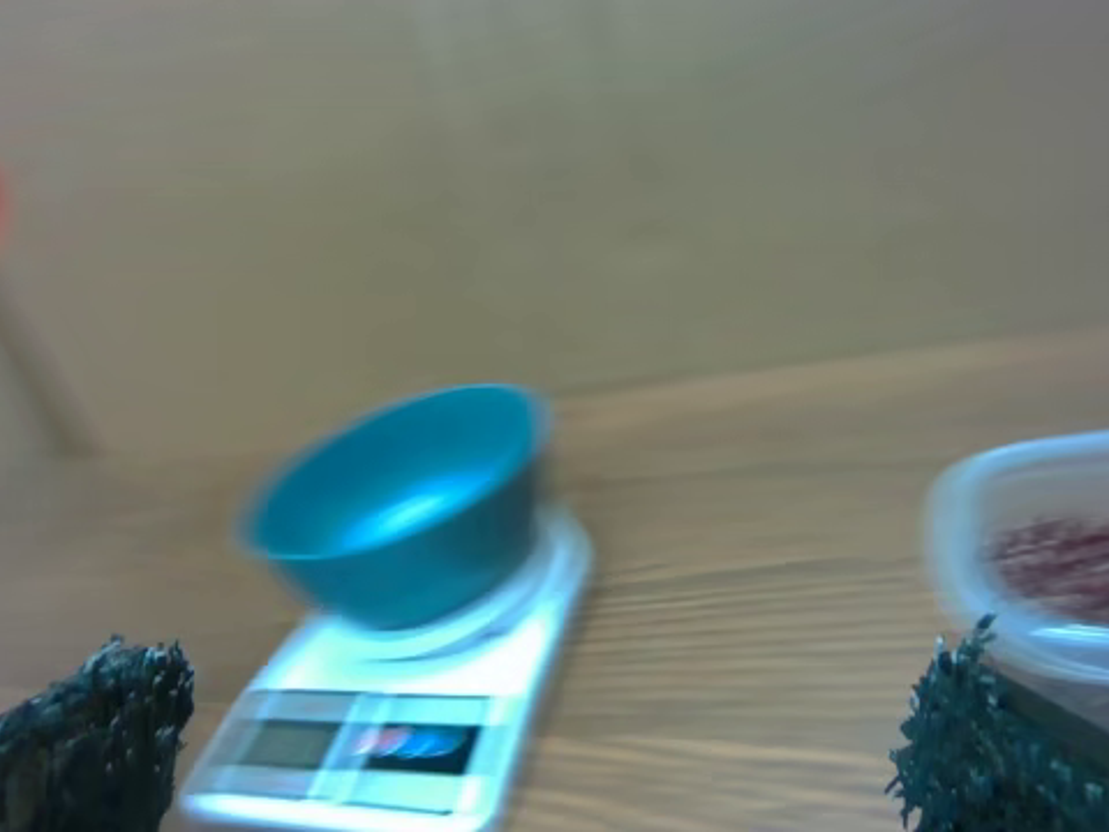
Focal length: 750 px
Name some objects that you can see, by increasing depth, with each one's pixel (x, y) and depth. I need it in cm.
- white digital kitchen scale: [347, 726], 35.3 cm
- teal bowl: [421, 507], 47.5 cm

